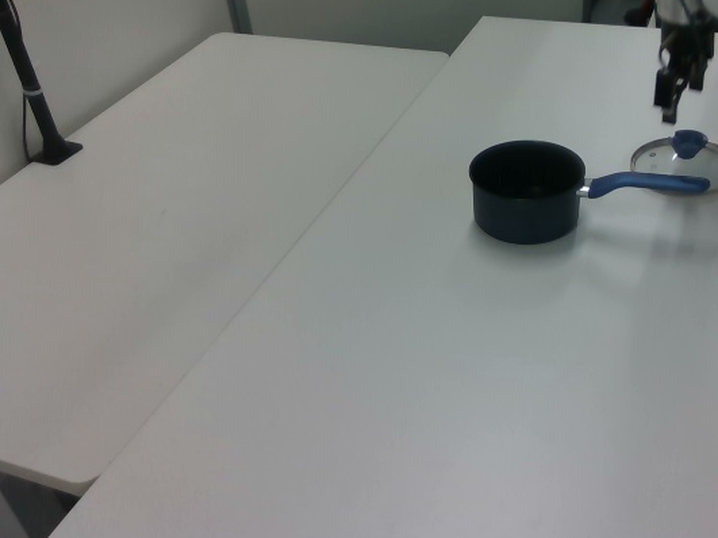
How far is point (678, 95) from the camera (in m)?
1.225
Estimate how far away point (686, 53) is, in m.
1.185
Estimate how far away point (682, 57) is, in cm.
119.1
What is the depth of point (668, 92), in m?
1.202
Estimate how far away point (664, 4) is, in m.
1.146
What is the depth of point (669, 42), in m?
1.187
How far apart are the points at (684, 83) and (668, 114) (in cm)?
5.3
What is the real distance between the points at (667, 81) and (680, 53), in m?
0.044
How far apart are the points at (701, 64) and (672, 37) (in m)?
0.100
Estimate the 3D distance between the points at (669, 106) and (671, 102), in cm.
0.7
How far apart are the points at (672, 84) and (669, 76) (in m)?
0.013
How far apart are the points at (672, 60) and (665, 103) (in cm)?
6.3
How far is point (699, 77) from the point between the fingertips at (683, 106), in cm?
5.1
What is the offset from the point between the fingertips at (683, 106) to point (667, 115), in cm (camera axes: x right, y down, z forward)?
-3.7, 2.1, -4.2
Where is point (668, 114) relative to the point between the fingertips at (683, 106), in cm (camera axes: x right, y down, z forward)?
-3.6, 2.0, -4.5
